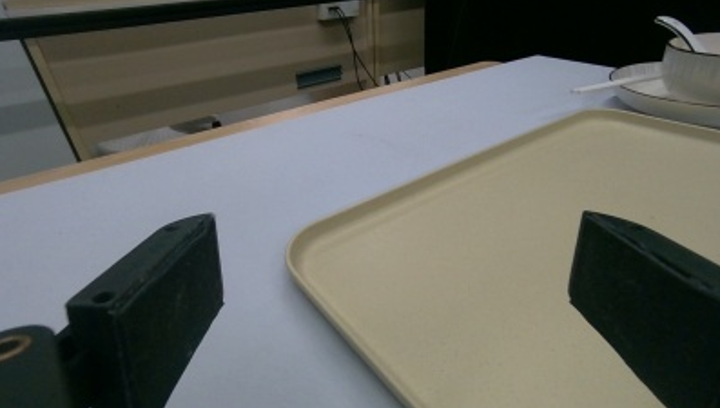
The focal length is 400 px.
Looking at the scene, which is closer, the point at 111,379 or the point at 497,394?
the point at 111,379

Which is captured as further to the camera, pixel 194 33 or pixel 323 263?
pixel 194 33

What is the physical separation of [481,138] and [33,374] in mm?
384

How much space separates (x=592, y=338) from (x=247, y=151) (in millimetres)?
322

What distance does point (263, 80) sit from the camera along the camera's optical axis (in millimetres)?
1413

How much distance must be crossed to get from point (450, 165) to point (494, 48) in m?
1.079

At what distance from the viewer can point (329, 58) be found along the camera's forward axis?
1.510m

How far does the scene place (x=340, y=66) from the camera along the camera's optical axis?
154.7 centimetres

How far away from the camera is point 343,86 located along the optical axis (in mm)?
1593

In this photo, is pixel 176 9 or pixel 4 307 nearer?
pixel 4 307

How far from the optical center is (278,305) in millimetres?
209

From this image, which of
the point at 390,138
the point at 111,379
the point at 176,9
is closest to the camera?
the point at 111,379

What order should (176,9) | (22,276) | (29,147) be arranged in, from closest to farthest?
(22,276) → (176,9) → (29,147)

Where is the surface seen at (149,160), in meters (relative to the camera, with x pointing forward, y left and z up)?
(0.380, 0.206, 0.043)

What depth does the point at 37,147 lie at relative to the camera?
3.508 ft

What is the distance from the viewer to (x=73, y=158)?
1135 mm

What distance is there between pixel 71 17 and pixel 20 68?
10.42 inches

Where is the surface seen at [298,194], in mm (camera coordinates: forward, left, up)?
(309, 49, 7)

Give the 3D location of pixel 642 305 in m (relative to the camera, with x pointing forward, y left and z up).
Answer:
(0.075, -0.053, -0.019)

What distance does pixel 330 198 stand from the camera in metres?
0.303

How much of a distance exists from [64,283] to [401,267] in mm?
201

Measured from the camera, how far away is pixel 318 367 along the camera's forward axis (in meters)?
0.175

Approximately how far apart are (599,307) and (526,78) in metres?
0.548
